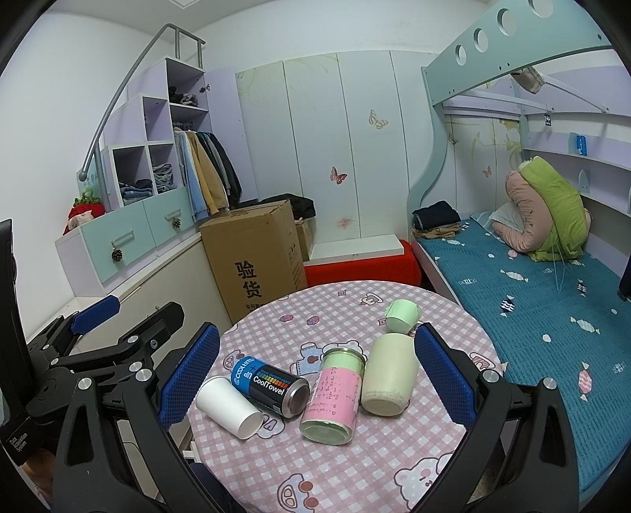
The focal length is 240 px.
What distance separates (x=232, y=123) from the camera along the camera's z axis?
1.548 m

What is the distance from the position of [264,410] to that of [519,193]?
5.467ft

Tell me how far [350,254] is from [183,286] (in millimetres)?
1052

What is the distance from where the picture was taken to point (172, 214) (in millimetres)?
1132

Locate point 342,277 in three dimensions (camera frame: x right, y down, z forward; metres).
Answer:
(0.178, 0.132, 1.577)

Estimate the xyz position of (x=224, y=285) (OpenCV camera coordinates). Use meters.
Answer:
(-0.515, 0.160, 1.316)

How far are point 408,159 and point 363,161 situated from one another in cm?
34.5

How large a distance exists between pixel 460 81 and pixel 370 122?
0.759 metres

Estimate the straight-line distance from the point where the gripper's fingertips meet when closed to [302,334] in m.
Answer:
0.386

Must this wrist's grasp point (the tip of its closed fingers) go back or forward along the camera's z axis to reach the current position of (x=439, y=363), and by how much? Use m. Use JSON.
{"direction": "back", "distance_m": 0.050}

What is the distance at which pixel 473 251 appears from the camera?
1237mm

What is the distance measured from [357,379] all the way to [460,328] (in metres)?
0.248

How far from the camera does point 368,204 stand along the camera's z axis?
69.59 inches

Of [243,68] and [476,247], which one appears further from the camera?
[243,68]

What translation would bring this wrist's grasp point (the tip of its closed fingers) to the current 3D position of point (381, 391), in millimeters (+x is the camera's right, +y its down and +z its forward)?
(82, 131, 133)

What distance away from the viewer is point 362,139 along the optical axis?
158.2cm

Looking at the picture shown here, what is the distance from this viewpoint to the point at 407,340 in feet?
1.060

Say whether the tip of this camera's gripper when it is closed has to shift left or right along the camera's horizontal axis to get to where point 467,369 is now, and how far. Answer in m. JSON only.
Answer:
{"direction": "right", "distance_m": 0.053}

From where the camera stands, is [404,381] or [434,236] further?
[434,236]

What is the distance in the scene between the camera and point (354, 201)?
177.0 centimetres

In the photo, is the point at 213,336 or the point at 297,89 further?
the point at 297,89

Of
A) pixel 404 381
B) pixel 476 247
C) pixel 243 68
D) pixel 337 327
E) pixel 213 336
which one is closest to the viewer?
pixel 213 336

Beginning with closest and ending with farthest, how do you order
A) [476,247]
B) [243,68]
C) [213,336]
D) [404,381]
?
[213,336], [404,381], [476,247], [243,68]

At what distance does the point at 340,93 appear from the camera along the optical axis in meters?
1.461

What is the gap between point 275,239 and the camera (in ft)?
3.827

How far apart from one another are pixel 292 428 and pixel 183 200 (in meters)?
1.311

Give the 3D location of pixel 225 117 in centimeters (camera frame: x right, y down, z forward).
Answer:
(-67.0, -104.5, 152.3)
